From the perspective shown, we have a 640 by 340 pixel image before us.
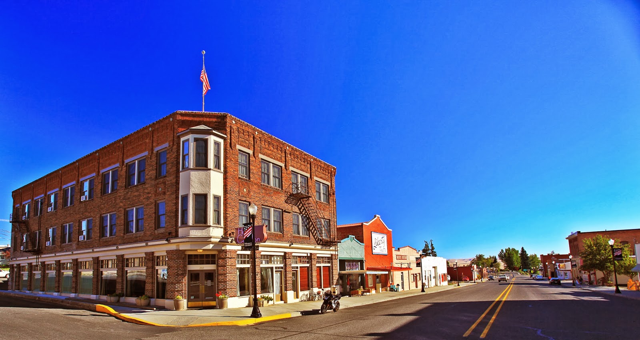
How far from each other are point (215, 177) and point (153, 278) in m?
6.73

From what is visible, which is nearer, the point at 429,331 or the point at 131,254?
the point at 429,331

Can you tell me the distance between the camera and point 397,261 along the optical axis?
51.1 meters

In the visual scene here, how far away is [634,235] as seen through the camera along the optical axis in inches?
3086

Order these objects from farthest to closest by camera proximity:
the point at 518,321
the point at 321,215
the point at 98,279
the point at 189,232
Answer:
the point at 321,215, the point at 98,279, the point at 189,232, the point at 518,321

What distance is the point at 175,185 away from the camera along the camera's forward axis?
76.0ft

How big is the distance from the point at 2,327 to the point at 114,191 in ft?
46.2

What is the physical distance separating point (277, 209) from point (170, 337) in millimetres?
15251

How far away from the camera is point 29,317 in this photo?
17.5m

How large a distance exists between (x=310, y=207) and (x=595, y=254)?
46774 mm

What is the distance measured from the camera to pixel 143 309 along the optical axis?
21469 millimetres

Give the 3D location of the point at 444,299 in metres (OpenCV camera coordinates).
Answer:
(9.77, 10.11, 32.34)

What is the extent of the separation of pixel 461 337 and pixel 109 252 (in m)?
23.2

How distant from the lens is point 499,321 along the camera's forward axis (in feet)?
53.3

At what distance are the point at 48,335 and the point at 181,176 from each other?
11073 mm

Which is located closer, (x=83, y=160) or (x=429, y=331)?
(x=429, y=331)

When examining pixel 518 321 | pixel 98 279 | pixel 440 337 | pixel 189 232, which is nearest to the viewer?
pixel 440 337

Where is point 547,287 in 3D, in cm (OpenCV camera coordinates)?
(2869, 1484, 5197)

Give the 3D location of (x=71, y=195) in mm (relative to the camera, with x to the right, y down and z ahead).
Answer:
(-20074, 2087, 33375)

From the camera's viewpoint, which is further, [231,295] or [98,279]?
[98,279]

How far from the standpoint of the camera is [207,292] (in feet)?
72.8

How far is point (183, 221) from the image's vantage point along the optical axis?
73.4 ft

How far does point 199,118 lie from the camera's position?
2414 cm
